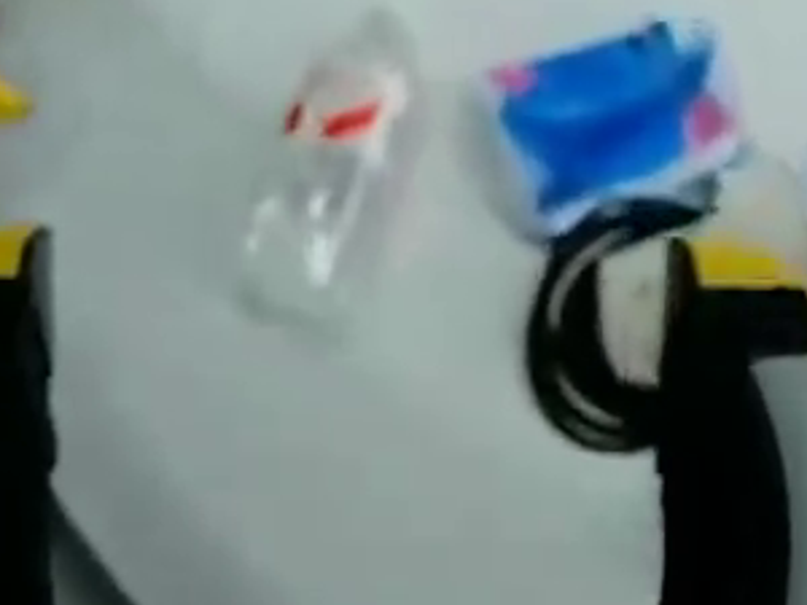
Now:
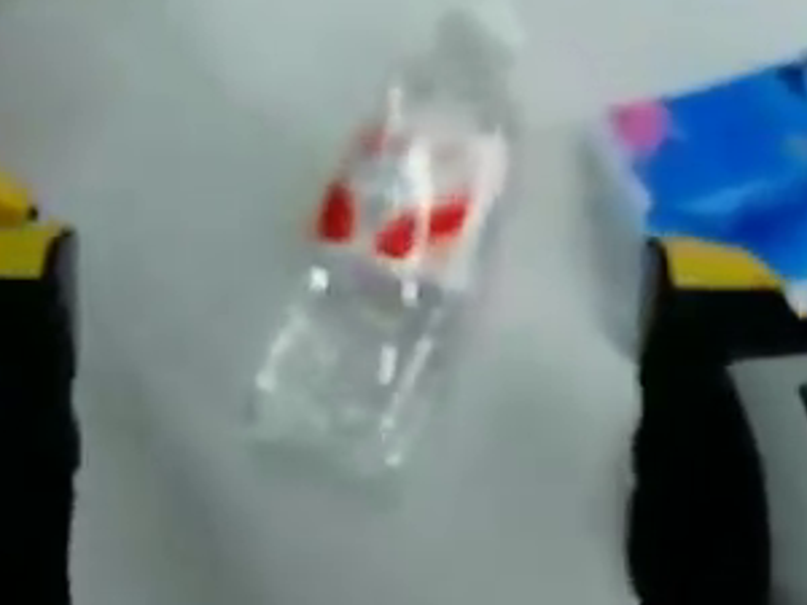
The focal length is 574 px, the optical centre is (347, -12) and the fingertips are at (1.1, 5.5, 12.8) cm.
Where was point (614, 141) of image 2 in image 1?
[492, 90]
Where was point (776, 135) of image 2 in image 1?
[618, 80]
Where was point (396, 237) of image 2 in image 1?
[335, 158]
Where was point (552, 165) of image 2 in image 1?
[448, 108]
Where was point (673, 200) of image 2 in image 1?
[536, 126]
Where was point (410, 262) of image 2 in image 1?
[345, 172]
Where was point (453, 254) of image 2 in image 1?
[376, 167]
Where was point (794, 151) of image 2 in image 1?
[630, 90]
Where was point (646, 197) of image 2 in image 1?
[515, 124]
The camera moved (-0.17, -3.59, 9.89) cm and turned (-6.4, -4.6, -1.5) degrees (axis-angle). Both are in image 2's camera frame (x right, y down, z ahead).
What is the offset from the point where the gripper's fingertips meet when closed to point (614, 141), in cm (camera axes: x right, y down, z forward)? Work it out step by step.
In image 1: (492, 90)
Lens distortion: too large to triangulate
Depth ~ 19.2 cm
Right of the camera ~ 10.0 cm
Down from the camera ~ 5.7 cm
From the fingertips = (right, down, depth) - fingertips = (10.0, 5.7, 19.2) - (1.1, 5.5, 12.8) = (8.9, 0.2, 6.4) cm
Between the fingers? no
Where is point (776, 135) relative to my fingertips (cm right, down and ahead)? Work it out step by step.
In image 1: (618, 80)
Lens distortion: too large to triangulate
Depth ~ 17.2 cm
Right of the camera ~ 16.7 cm
Down from the camera ~ 5.7 cm
From the fingertips = (right, down, depth) - fingertips = (16.7, 5.7, 17.2) - (1.1, 5.5, 12.8) = (15.6, 0.2, 4.4) cm
Between the fingers? no
